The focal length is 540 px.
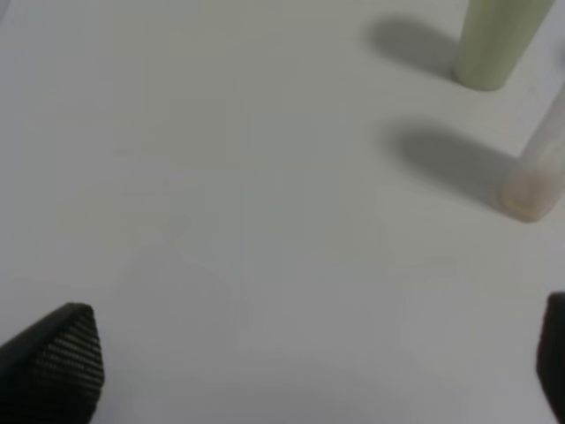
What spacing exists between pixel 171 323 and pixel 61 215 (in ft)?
0.390

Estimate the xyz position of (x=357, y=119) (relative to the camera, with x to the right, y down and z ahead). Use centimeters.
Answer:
(6.3, -7.4, 44.5)

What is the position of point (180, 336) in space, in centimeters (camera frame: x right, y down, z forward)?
(-5.9, 7.5, 31.5)

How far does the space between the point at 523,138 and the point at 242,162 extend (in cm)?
22.7

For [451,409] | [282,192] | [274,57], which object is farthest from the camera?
[274,57]

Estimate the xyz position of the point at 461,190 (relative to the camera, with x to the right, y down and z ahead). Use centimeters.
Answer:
(13.2, -1.4, 39.7)

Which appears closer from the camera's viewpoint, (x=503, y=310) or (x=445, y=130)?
(x=503, y=310)

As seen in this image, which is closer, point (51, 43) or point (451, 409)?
point (451, 409)

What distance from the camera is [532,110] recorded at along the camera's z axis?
45.8 cm

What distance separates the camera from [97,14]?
537 mm

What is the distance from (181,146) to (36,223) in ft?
0.387

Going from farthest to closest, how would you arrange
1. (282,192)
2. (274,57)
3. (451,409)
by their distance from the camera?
1. (274,57)
2. (282,192)
3. (451,409)

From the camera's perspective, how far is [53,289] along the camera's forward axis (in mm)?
334

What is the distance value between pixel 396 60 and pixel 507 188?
0.177 metres

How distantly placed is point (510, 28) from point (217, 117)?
237 millimetres

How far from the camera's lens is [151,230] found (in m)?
0.365

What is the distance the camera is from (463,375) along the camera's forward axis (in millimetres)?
305

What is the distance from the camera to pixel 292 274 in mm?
345

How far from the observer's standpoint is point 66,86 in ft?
1.519

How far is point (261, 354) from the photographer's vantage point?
31.0 centimetres

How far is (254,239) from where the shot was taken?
36.3 centimetres

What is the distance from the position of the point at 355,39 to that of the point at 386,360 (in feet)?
1.076

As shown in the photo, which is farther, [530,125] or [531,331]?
[530,125]
